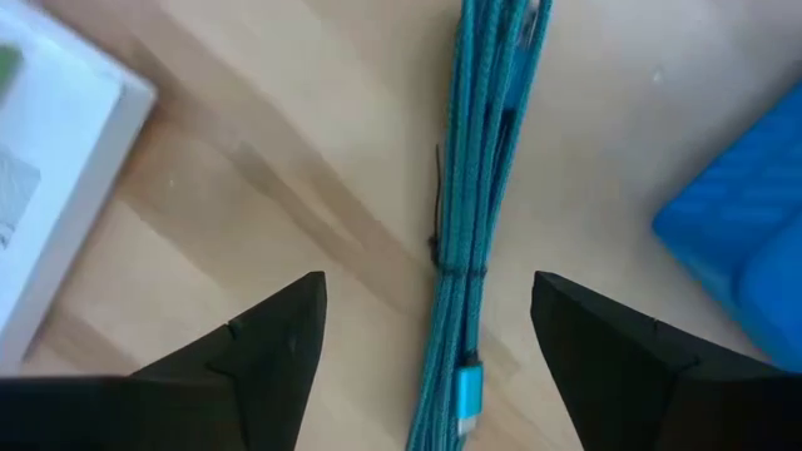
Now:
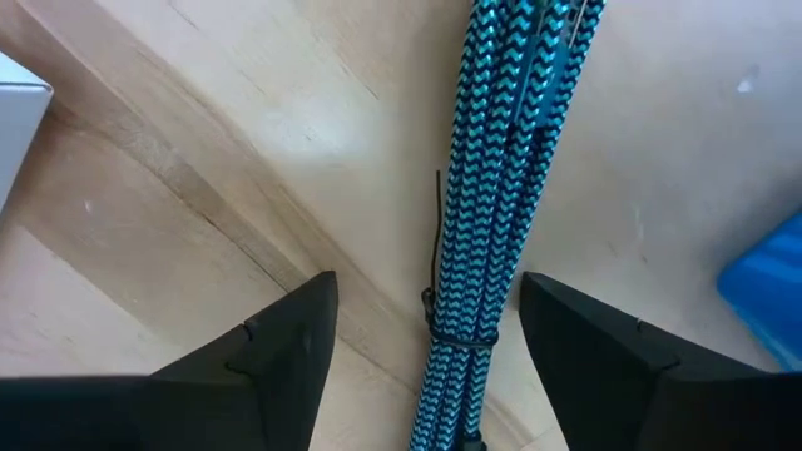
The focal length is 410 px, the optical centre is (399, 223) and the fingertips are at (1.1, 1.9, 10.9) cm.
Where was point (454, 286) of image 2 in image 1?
[452, 231]
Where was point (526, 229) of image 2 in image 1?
[503, 187]
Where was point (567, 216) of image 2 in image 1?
[532, 176]
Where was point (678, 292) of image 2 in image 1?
[622, 236]
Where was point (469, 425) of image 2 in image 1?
[468, 343]
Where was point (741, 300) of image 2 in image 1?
[670, 237]
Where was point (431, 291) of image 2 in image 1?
[434, 238]
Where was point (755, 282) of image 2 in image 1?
[681, 223]
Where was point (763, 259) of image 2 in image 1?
[681, 204]
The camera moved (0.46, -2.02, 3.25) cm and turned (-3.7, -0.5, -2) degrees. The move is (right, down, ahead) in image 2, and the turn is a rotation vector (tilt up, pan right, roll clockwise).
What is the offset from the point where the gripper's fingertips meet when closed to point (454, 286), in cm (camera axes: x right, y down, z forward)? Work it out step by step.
In image 1: (452, 231)
Lens distortion: small
Without the rotation = (452, 231) rotated by (3.7, 0.5, 2) degrees = (456, 206)
Parallax in y = 206 - 286 = -80 px
Pixels from centre = 206 - 223 = -17 px
Depth = (focal length * move down - pixels from centre * move ahead) / parallax = (410 * (-2.02) - (-17) * 3.25) / (-80) = (-828.2 - (-55.25)) / (-80) = -772.95 / (-80) = 9.7 cm
Right of the camera = (x - centre x) * depth / focal length = (454 - 399) * 9.7 / 410 = 1.3 cm
Down from the camera = (y - centre y) * depth / focal length = (286 - 223) * 9.7 / 410 = 1.5 cm
Offset = (right, down, depth) - fingertips = (1.3, 1.5, 9.7) - (1.1, 1.9, 10.9) = (0.2, -0.4, -1.2) cm
Would the fingertips close on that exact spot? yes
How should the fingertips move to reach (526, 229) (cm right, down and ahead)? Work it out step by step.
In image 1: (503, 187)
Lens distortion: small
Without the rotation = (503, 187) rotated by (3.7, 0.5, 2) degrees = (509, 164)
Parallax in y = 164 - 229 = -65 px
Pixels from centre = 164 - 223 = -59 px
Depth = (focal length * move down - pixels from centre * move ahead) / parallax = (410 * (-2.02) - (-59) * 3.25) / (-65) = (-828.2 - (-191.75)) / (-65) = -636.45 / (-65) = 9.8 cm
Right of the camera = (x - centre x) * depth / focal length = (526 - 399) * 9.8 / 410 = 3.0 cm
Down from the camera = (y - centre y) * depth / focal length = (229 - 223) * 9.8 / 410 = 0.1 cm
Offset = (right, down, depth) - fingertips = (3.0, 0.1, 9.8) - (1.1, 1.9, 10.9) = (1.9, -1.8, -1.1) cm
Would the fingertips close on that exact spot? no
